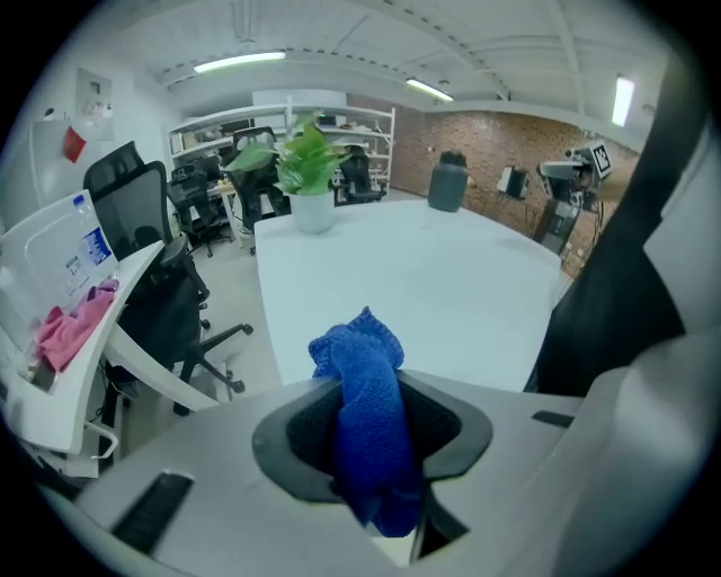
<question>which of the blue cloth at column 366, row 417 and the white table at column 451, row 282 does the camera see from farther away</question>
<answer>the white table</answer>
<question>What's farther from the viewpoint: the point at column 229, row 301 or the potted plant at column 306, row 169?</question>
<answer>the point at column 229, row 301</answer>
<question>In this picture, how far from the camera is the point at column 322, row 214, in mm?</question>
<answer>339 mm</answer>
<question>Please tell me the depth of the point at column 420, row 352 as seen from the camera. Use mm.</question>
<answer>164 mm</answer>
<question>What's the z-distance of the point at column 491, row 216 from the camera, in mm?</question>
<answer>3140 mm</answer>
